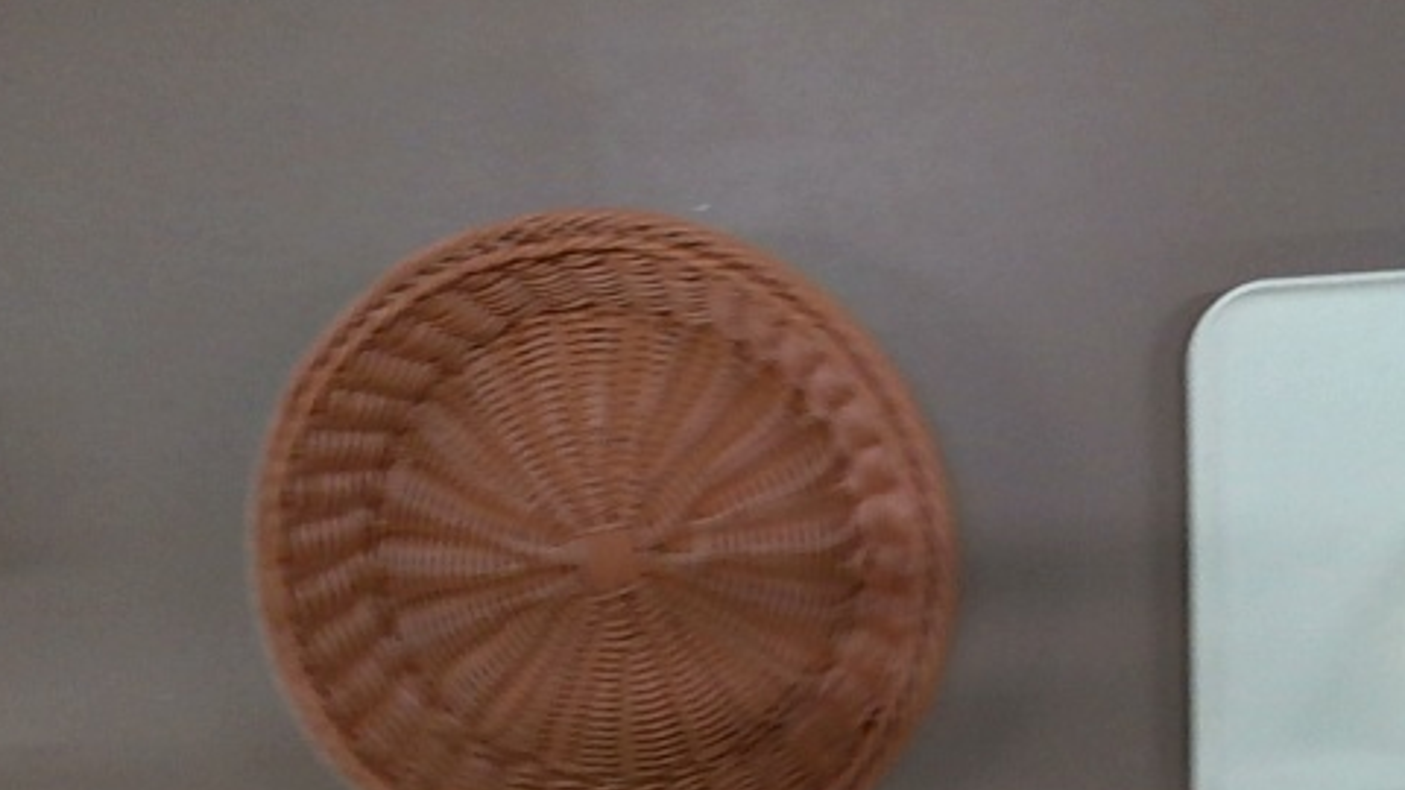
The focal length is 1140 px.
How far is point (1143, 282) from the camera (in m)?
0.50
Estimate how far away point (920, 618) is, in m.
0.48
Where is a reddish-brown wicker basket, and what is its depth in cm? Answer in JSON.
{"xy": [607, 528], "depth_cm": 50.7}
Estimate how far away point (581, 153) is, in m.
0.49
